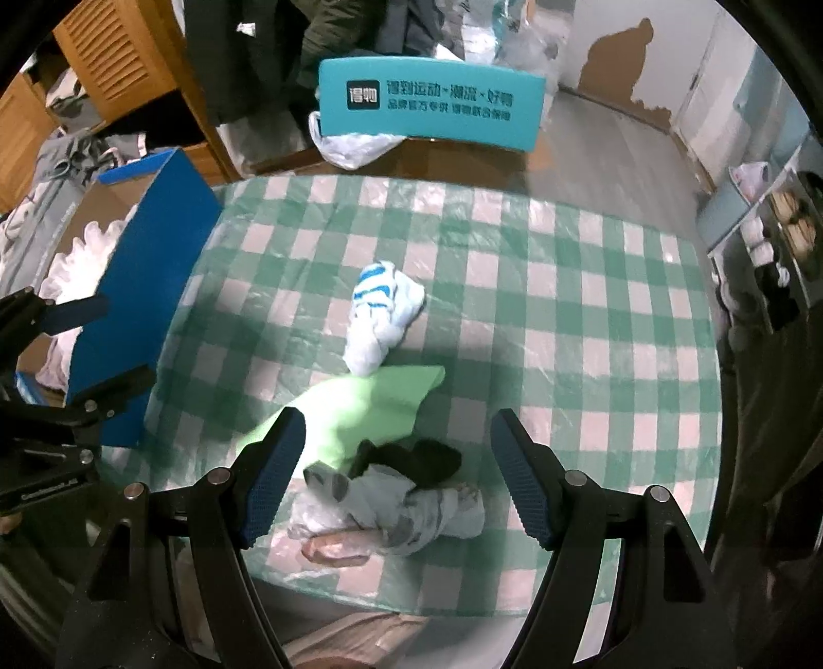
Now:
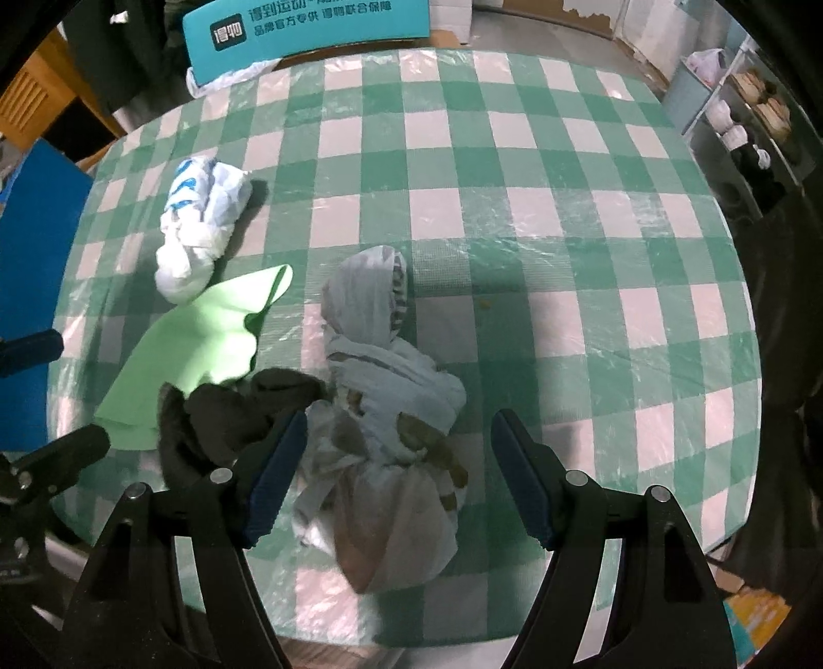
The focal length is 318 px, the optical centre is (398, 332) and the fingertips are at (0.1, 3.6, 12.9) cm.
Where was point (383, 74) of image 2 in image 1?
[516, 219]
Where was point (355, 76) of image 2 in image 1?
[495, 214]
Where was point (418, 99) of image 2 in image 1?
[538, 250]
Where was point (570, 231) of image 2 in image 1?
[614, 373]
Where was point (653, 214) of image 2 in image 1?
[668, 363]
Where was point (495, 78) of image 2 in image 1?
[591, 239]
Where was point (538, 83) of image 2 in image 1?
[618, 246]
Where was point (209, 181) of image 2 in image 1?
[394, 288]
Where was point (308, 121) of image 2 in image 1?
[458, 246]
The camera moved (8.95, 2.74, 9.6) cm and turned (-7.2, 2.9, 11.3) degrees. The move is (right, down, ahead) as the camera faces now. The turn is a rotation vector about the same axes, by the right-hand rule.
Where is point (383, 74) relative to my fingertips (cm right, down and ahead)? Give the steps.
Same point in image 1: (516, 219)
Lens distortion: too large to triangulate
Estimated depth ≈ 18.8 cm
Right of the camera ≈ -1.2 cm
Down from the camera ≈ -20.2 cm
From the fingertips = (right, down, depth) - fingertips = (-1.2, -20.2, 18.8) - (0.1, 3.6, 12.9) = (-1.3, -23.8, 5.9) cm
Would the fingertips close on that exact spot? no
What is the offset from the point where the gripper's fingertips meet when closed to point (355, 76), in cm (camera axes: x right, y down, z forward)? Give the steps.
Same point in image 1: (495, 214)
Lens distortion: too large to triangulate
Estimated depth ≈ 18.8 cm
Right of the camera ≈ -3.4 cm
Down from the camera ≈ -20.1 cm
From the fingertips = (right, down, depth) - fingertips = (-3.4, -20.1, 18.8) - (0.1, 3.6, 12.9) = (-3.5, -23.7, 5.9) cm
Would the fingertips close on that exact spot? no
